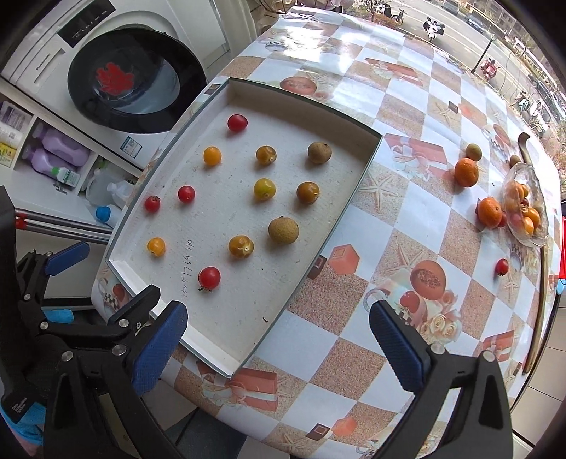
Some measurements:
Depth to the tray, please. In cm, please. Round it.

22cm

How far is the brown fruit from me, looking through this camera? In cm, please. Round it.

20cm

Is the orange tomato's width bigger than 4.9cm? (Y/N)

N

